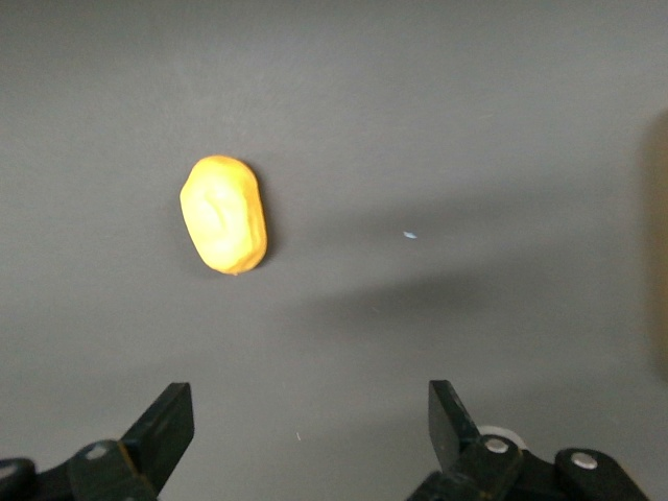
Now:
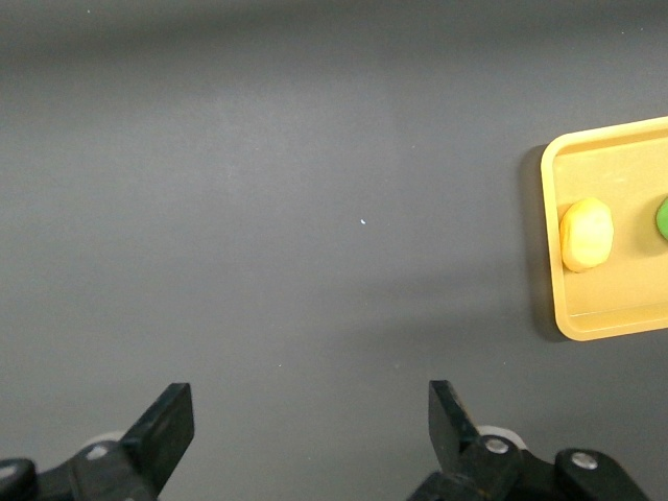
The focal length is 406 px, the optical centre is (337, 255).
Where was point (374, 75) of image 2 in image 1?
[422, 3]
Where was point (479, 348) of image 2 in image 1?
[578, 402]
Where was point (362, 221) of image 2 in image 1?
[409, 235]
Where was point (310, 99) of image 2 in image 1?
[322, 48]
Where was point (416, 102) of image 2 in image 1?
[490, 45]
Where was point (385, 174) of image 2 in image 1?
[443, 162]
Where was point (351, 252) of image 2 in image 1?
[393, 280]
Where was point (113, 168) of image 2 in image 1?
[26, 174]
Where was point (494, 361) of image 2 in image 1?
[598, 419]
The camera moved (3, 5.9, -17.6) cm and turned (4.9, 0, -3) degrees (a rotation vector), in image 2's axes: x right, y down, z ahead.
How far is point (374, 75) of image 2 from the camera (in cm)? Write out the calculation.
Match in image 1: (422, 3)
Lens distortion: small
Without the rotation = (422, 3) rotated by (-4.9, 0, 3) degrees = (430, 53)
Parallax in x = 430 - 374 = 56 px
Pixels from centre = 430 - 337 = 93 px
Depth = (focal length * move right - pixels from centre * move ahead) / parallax = (406 * 3 - 93 * (-17.6)) / 56 = (1218 - (-1636.8)) / 56 = 2854.8 / 56 = 51.0 cm
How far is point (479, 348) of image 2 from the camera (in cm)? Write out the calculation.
Match in image 1: (578, 402)
Lens distortion: small
Without the rotation = (578, 402) rotated by (-4.9, 0, 3) degrees = (578, 456)
Parallax in y = 456 - 348 = 108 px
Pixels from centre = 456 - 255 = 201 px
Depth = (focal length * move down - pixels from centre * move ahead) / parallax = (406 * 5.9 - 201 * (-17.6)) / 108 = (2395.4 - (-3537.6)) / 108 = 5933 / 108 = 54.9 cm
